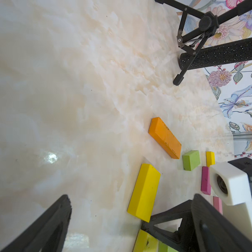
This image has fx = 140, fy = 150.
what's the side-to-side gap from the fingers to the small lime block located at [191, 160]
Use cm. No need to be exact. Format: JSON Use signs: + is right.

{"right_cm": 12}

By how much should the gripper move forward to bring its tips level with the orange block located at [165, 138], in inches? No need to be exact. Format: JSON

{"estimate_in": 5}

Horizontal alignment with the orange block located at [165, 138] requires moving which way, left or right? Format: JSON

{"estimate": "right"}

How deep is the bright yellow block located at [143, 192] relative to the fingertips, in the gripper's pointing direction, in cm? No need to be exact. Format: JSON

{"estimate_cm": 6}

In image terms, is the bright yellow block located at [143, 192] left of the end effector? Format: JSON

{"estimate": false}

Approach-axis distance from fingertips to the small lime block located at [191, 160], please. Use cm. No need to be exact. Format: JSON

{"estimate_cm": 16}

